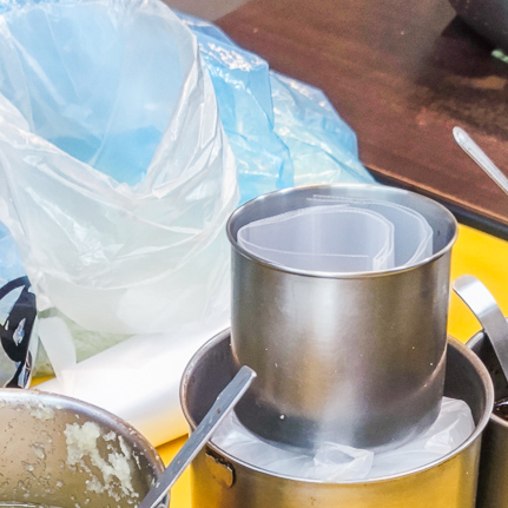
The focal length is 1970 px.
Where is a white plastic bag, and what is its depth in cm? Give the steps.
Location: (105, 162)
Edges: (40, 4), (179, 331)
Size in pixels = √((179 - 40)² + (331 - 4)²) = 355 px
Actual size ≈ 15.0 cm
Depth = focal length · actual size / size in pixels = 1970 · 15.0 / 355 = 83.2 cm
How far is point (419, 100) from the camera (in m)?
1.085
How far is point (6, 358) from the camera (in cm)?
80.5
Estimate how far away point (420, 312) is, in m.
0.687
